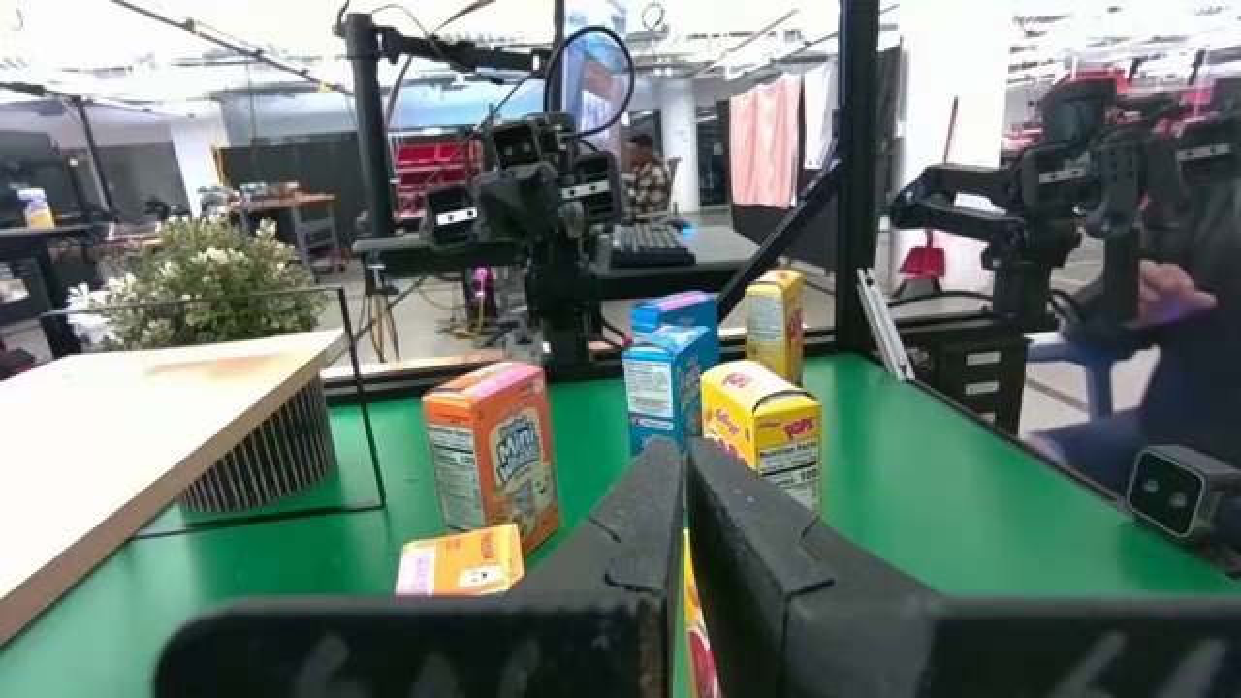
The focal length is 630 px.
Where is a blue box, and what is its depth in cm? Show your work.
Pixel: (683, 309)
Opposite edges: (630, 319), (715, 310)
Apparent size = sqrt((715 - 630)**2 + (319 - 310)**2) = 85 px
Real size ~ 8.0 cm
Distance from the camera = focal length * real size / apparent size = 630 * 8.0 / 85 = 59.3 cm
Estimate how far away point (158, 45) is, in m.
4.062
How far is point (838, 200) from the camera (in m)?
0.749
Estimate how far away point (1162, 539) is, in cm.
38.6
